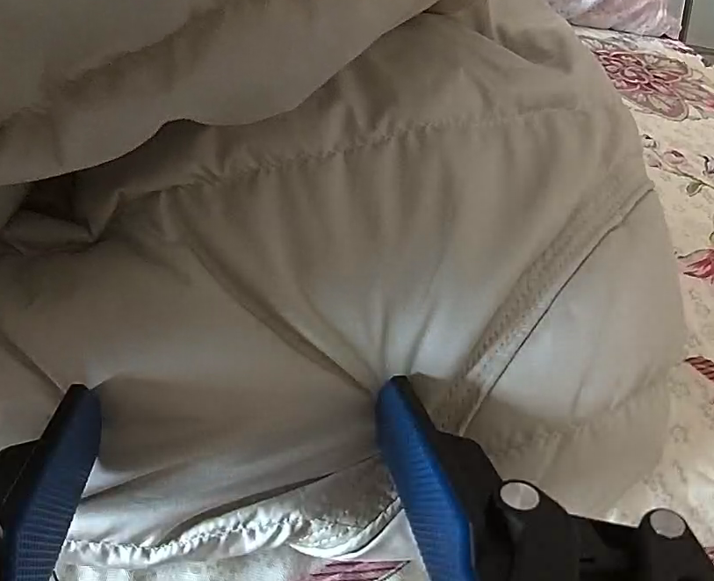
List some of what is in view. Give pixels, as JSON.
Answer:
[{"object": "bulky white padded jacket", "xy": [111, 37]}]

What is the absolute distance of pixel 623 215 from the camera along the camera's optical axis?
10.7cm

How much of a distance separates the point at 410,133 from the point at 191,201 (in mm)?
42

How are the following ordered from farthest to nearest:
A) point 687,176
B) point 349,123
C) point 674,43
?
1. point 674,43
2. point 687,176
3. point 349,123

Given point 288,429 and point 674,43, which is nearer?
point 288,429

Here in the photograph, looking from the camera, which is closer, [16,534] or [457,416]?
[16,534]

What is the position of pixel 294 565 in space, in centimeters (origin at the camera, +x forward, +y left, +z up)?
(12.5, 1.3, -7.0)

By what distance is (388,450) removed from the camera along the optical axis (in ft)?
0.347

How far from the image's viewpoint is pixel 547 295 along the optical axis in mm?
104

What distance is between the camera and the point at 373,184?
0.097 metres

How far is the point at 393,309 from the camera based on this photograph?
0.105 meters

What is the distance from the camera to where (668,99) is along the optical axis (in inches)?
13.46

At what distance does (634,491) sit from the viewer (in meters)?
0.140

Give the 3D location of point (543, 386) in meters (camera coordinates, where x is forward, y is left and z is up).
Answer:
(0.108, -0.040, -0.020)

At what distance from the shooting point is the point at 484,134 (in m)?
0.098

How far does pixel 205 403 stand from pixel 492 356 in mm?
58

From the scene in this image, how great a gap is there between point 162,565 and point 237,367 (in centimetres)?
6.2
